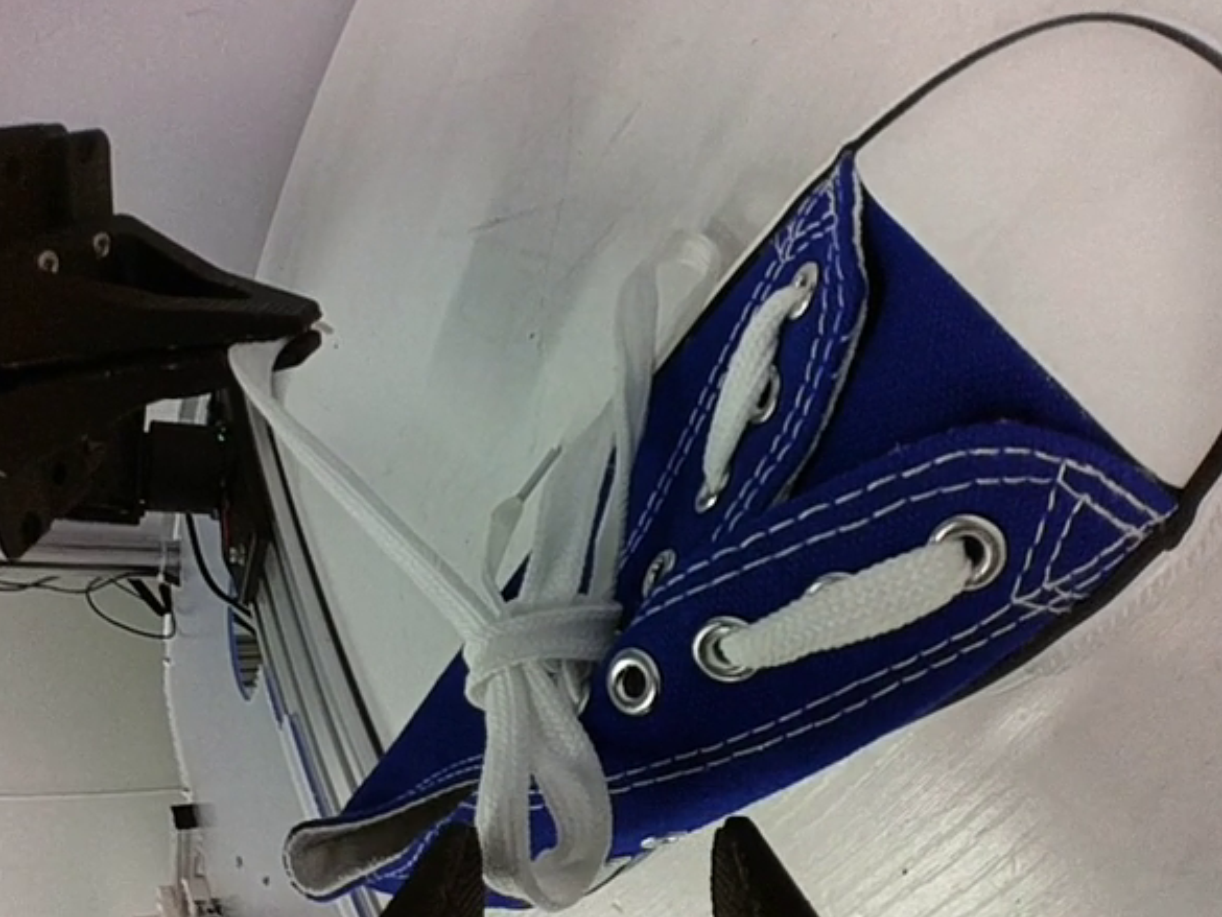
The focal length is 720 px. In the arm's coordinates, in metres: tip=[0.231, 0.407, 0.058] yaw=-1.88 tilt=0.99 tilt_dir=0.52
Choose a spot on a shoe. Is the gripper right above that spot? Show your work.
Shoe: pixel (970, 408)
Spot straight below the gripper: (674, 824)
Gap right in the picture ≈ 0.047 m
Gap up in the picture ≈ 0.057 m
Picture right, in the arm's axes = (cos(yaw), sin(yaw)) = (cos(-1.88), sin(-1.88)) = (-0.304, -0.953)
Picture up, in the arm's axes = (-sin(yaw), cos(yaw)) = (0.953, -0.304)
Move = gap right * picture right + gap up * picture up = 0.047 * (-0.304, -0.953) + 0.057 * (0.953, -0.304) = (0.040, -0.062) m
New position = tip + move = (0.231, 0.407) + (0.040, -0.062) = (0.271, 0.345) m
Length of the move = sqrt(0.040^2 + (-0.062)^2) = 0.074 m
Lined up (within 0.02 m)? 0.074 >= 0.02, so no
